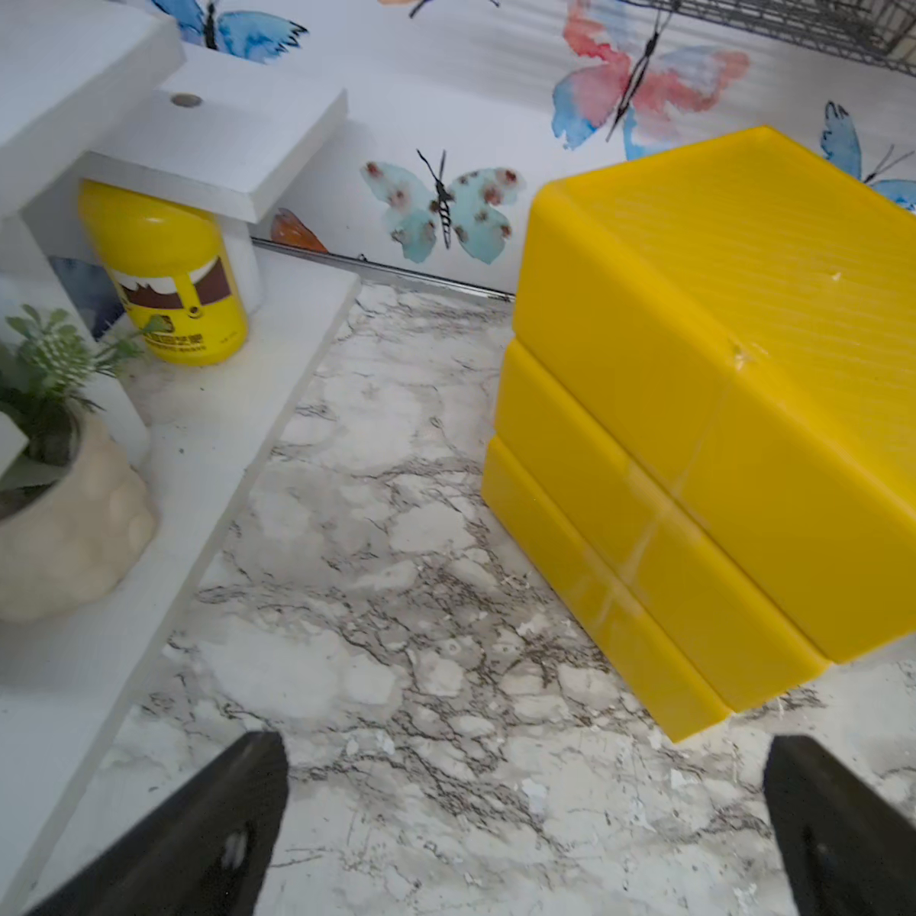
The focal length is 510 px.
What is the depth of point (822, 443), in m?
0.162
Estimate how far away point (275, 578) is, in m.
0.331
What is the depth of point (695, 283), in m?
0.193
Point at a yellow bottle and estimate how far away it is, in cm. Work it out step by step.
Position in the image: (164, 269)
Endpoints: (116, 289), (221, 236)
Size in the image = sqrt((221 - 116)^2 + (289 - 236)^2) = 118 px
Real size: about 7.4 cm
Distance = focal length * real size / size in the image = 510 * 7.4 / 118 = 32.0 cm
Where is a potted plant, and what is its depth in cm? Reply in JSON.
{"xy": [46, 524], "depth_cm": 24.4}
